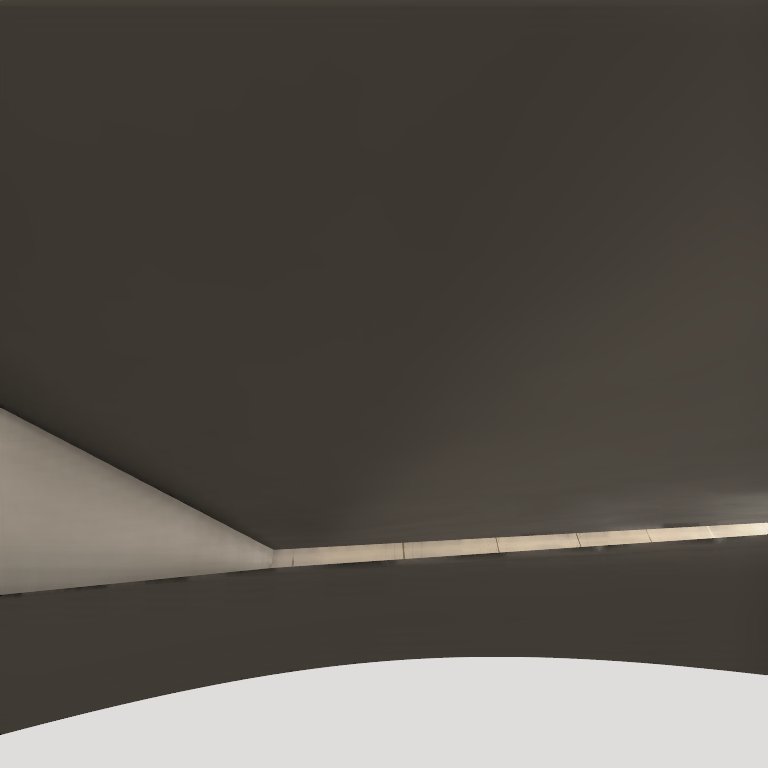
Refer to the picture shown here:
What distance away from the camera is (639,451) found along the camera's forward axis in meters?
0.289

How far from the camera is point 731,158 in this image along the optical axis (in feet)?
0.228

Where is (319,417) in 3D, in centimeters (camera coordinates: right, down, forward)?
(-3.9, 2.0, 17.9)

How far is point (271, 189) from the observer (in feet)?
0.228

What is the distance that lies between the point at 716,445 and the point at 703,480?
0.840 ft

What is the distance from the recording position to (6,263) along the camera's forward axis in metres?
0.082

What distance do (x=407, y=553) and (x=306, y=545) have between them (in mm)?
617

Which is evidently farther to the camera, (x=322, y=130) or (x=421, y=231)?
(x=421, y=231)

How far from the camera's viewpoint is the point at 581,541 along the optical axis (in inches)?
76.93

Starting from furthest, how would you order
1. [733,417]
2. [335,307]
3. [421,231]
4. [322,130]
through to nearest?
[733,417], [335,307], [421,231], [322,130]

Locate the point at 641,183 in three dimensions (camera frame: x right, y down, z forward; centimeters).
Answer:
(6.3, -4.9, 7.3)

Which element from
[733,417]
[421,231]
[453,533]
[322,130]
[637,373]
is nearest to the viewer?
[322,130]

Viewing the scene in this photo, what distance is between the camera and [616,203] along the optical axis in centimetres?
7.7

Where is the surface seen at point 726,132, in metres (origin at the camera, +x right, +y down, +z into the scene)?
(0.075, -0.055, 0.065)

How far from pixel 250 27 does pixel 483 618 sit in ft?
0.280

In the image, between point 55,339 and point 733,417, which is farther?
point 733,417

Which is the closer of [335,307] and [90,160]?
[90,160]

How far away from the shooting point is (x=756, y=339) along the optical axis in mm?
135

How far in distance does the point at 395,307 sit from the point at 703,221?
0.293ft

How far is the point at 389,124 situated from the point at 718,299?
134 millimetres

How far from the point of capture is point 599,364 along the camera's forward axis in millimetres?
145

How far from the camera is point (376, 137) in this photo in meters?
0.062

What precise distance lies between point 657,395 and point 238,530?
2.542 feet
